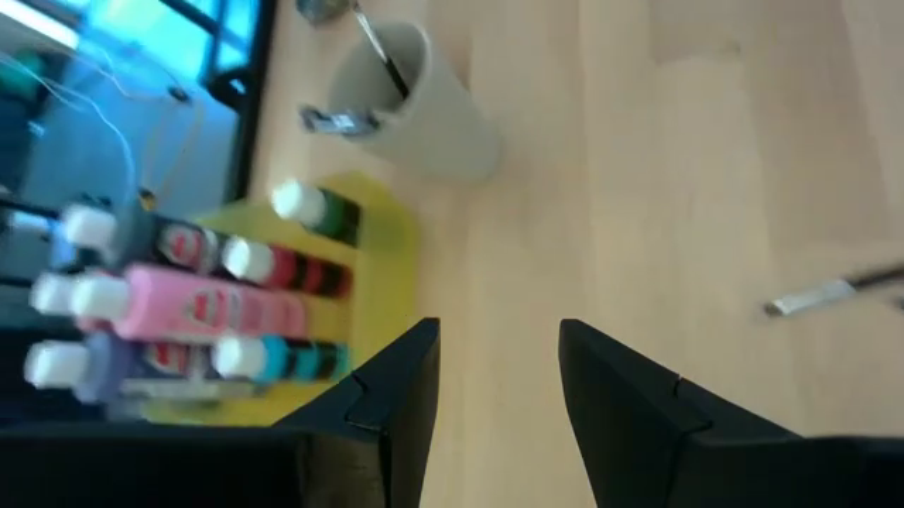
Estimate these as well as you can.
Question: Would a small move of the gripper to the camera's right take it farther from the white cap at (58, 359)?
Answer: Yes

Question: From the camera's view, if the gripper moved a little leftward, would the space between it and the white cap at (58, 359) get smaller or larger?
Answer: Smaller

